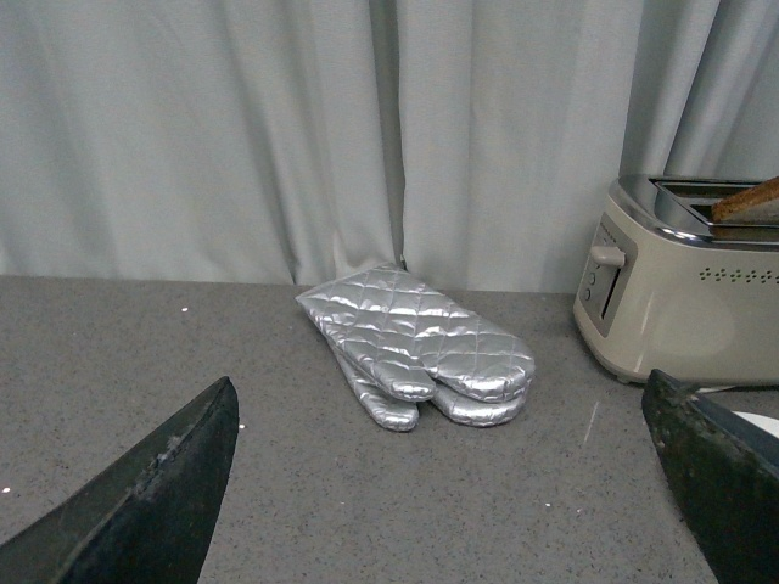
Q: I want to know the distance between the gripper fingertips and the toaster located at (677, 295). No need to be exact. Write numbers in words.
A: forty-four centimetres
